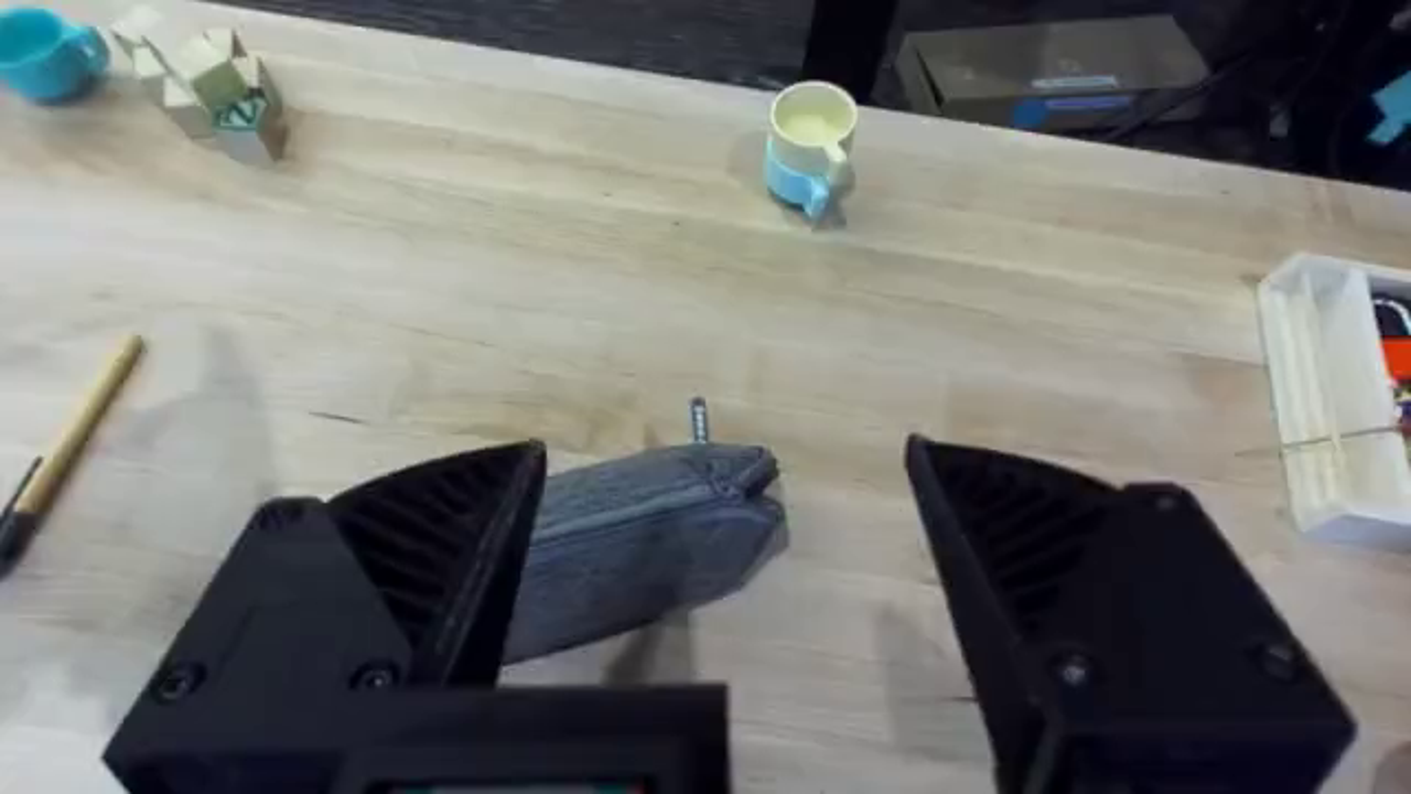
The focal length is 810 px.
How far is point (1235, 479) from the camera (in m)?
0.505
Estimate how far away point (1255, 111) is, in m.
1.900
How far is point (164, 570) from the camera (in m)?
0.433
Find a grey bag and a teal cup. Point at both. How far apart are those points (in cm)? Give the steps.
Grey bag: pixel (658, 530), depth: about 37.6 cm
Teal cup: pixel (51, 51), depth: about 53.4 cm
Difference in the image plane: about 50.5 cm
Depth difference = 53.4 - 37.6 = 15.8 cm
Straight-line distance = sqrt(difference in the image plane^2 + depth difference^2) = sqrt(50.5^2 + 15.8^2) = 52.9 cm
